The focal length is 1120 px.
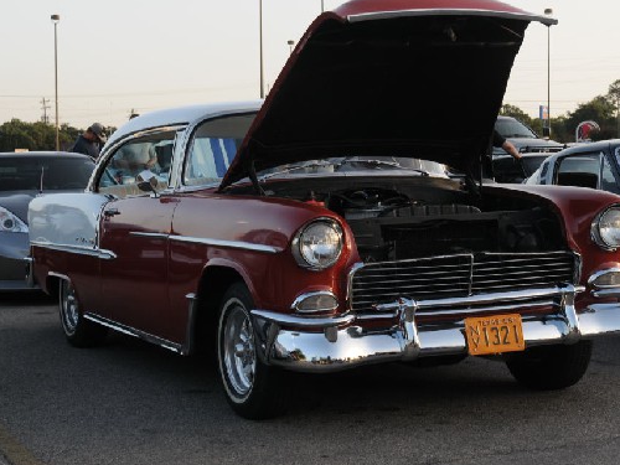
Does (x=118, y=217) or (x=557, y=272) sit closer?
(x=557, y=272)

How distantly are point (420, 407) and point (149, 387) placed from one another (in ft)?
5.31

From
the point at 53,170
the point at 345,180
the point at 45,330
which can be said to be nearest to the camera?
the point at 345,180

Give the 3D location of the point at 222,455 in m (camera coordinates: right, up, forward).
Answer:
(-0.37, -0.95, 4.76)

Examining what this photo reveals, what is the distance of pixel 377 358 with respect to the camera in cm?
490

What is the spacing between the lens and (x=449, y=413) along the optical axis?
5.47 metres

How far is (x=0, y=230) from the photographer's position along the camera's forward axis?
414 inches

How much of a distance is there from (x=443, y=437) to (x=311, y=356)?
71 centimetres

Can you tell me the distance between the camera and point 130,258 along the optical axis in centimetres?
652

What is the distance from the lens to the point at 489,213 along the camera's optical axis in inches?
221

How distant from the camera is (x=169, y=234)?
6.02 m

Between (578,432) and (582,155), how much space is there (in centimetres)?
375

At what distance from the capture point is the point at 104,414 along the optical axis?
5.61 m

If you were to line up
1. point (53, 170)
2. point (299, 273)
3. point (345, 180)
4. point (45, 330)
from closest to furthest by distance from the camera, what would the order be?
point (299, 273), point (345, 180), point (45, 330), point (53, 170)

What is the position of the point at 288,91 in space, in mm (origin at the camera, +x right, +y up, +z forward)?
(-105, 685, 5417)

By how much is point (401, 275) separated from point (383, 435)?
726 millimetres

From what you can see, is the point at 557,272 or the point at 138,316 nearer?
the point at 557,272

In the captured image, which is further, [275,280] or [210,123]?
[210,123]

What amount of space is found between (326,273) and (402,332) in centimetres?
43

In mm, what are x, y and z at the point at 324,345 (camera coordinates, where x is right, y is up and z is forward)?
(62, -491, 4869)

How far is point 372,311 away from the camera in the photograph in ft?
16.5

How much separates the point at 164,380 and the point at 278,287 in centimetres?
177

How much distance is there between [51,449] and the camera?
4.94 m
